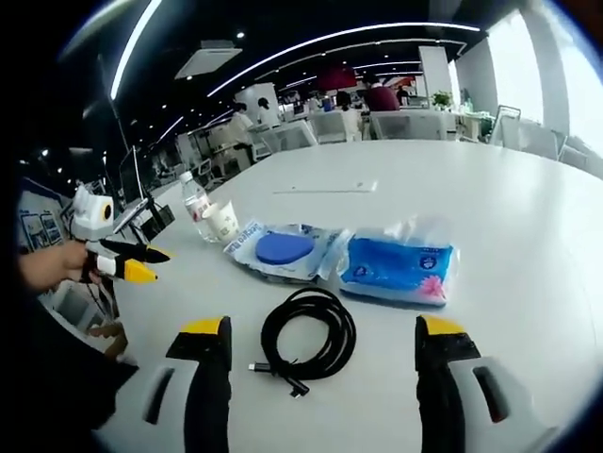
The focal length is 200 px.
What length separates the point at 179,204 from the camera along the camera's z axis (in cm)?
179.0

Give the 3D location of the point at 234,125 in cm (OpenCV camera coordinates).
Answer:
(-172.3, -214.5, 341.1)

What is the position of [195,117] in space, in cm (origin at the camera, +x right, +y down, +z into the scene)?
(-342.0, -312.8, 411.4)

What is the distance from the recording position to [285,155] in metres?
1.11

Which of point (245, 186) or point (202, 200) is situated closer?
point (202, 200)

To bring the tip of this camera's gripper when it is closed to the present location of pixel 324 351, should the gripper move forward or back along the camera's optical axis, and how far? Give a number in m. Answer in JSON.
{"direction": "forward", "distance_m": 0.067}

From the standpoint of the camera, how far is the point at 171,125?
3831 mm

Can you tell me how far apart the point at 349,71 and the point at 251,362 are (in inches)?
162.50

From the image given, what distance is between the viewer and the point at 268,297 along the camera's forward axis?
0.28 meters

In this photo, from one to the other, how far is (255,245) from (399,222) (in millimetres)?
284

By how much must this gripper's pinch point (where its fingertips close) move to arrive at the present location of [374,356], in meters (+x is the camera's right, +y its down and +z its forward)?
(0.050, 0.083, 0.054)

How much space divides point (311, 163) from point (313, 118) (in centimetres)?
215.6

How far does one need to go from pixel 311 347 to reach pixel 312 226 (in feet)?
0.84

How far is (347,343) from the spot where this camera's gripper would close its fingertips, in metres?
0.10

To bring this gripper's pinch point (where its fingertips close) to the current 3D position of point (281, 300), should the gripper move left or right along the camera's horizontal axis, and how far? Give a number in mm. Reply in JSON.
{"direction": "left", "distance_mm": 65}

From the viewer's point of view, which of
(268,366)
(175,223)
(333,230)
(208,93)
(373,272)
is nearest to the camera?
(268,366)

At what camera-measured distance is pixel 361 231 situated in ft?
0.89

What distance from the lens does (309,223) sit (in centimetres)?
42.8

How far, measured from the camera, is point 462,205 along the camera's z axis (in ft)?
1.17

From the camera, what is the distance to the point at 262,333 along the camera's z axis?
0.22 m

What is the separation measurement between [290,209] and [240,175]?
2.115 ft

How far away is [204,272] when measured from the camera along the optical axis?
0.37m

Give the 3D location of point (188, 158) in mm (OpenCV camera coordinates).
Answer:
(-3536, -1962, 4351)

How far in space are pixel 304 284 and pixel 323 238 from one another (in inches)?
3.88

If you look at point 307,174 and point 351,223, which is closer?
point 351,223

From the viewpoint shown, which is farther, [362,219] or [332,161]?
[332,161]

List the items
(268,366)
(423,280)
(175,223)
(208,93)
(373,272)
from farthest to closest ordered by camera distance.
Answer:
1. (208,93)
2. (175,223)
3. (373,272)
4. (423,280)
5. (268,366)
